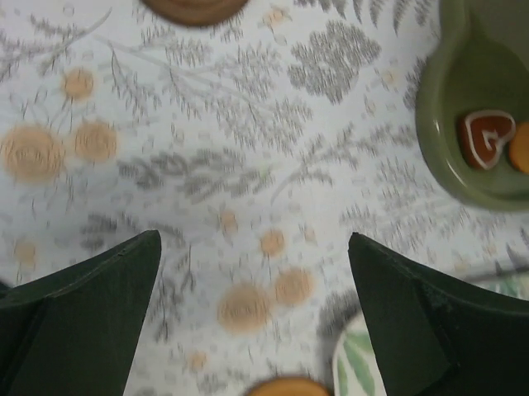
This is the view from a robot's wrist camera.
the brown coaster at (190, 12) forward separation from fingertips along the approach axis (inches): 6
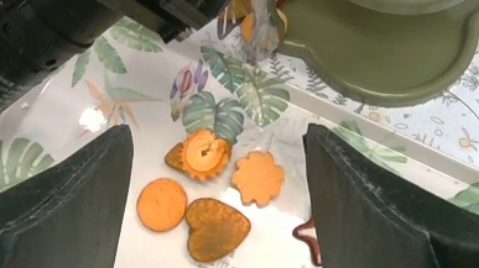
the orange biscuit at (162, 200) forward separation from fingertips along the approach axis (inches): 4
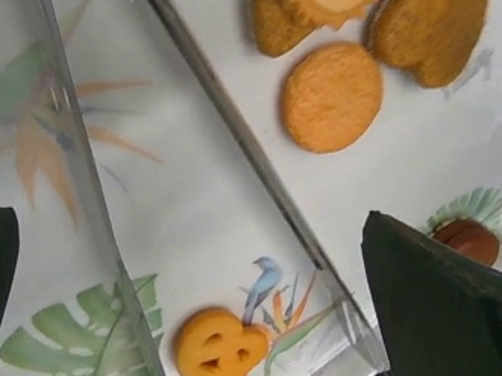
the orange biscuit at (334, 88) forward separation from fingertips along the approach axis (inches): 3
